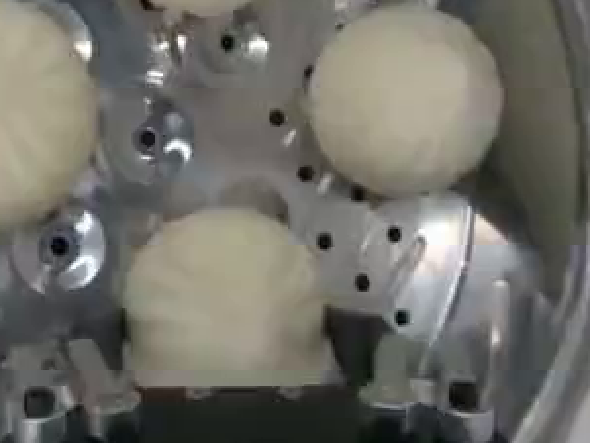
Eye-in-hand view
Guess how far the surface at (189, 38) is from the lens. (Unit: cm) 24.1cm
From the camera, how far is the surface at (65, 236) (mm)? 220mm
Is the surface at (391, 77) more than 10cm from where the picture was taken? yes
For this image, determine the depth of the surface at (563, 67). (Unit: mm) 232mm
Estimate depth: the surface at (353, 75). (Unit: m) 0.238m
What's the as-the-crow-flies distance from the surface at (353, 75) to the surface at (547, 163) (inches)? 2.9in
